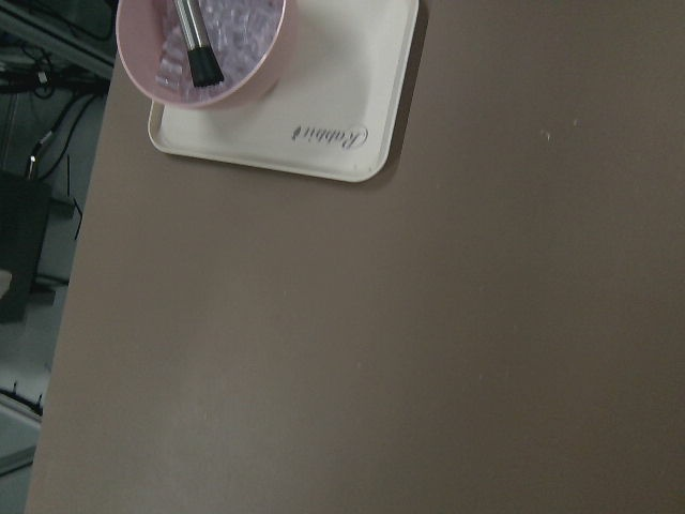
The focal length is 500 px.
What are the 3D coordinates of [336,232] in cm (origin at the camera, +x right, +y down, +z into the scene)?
(-0.7, -3.0, 54.4)

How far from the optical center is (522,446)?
46.8 cm

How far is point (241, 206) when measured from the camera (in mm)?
585

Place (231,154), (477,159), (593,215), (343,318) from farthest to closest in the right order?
(231,154), (343,318), (477,159), (593,215)

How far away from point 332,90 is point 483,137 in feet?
0.57

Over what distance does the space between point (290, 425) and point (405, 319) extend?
0.571 ft

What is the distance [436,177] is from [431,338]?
0.542 feet

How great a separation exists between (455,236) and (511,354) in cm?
12.7

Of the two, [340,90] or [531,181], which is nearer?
[531,181]

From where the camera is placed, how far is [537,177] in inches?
18.90

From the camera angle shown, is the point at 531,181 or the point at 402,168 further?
the point at 402,168

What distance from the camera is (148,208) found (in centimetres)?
63.0

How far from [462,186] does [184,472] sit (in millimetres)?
455

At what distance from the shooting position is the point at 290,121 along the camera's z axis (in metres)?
0.56

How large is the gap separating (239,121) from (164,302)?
238 mm

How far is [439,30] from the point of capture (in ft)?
1.72

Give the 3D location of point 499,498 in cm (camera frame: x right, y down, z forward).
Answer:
(14.8, 22.6, 47.1)

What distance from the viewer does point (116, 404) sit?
24.61 inches

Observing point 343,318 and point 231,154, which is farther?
point 231,154

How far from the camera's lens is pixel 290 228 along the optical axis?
562 millimetres

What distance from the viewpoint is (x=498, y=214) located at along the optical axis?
489 mm

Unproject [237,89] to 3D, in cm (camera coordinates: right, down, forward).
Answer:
(-10.0, -16.2, 47.2)

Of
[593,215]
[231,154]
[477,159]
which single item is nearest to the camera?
[593,215]
